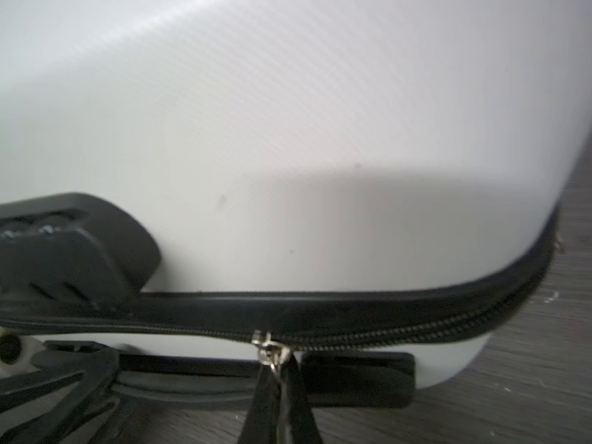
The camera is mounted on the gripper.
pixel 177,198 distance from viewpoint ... 6 cm.
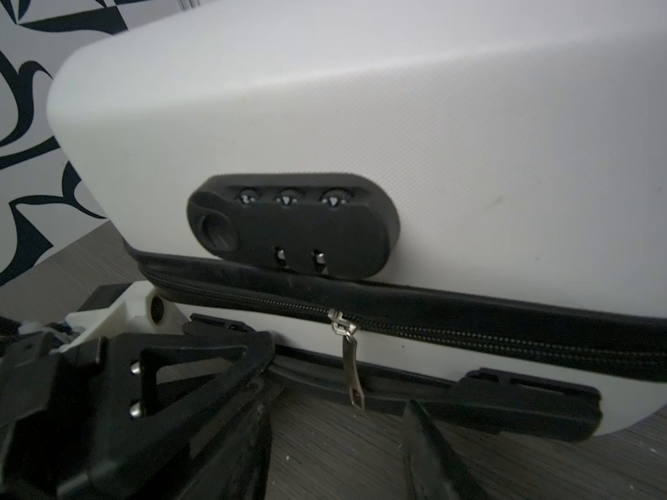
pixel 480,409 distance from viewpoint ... 11 cm.
